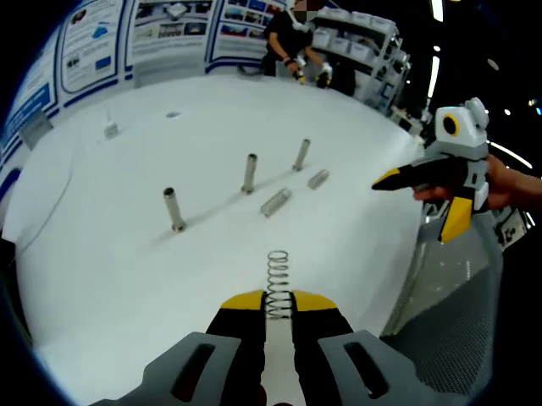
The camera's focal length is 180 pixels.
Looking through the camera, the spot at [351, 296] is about 7.0 inches away.
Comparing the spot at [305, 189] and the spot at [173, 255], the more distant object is the spot at [305, 189].
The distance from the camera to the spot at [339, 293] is 7.0 inches.
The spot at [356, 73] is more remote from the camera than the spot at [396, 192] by 53.1 inches.
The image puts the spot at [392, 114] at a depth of 153.4 inches.
